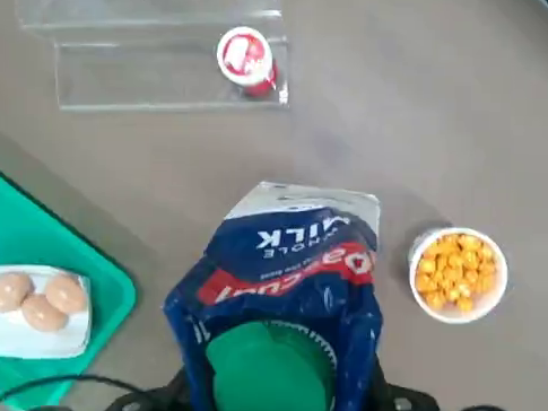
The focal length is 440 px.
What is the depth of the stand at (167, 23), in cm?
56.5
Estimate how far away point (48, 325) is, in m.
0.585
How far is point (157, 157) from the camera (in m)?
0.578
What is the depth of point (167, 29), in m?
0.555
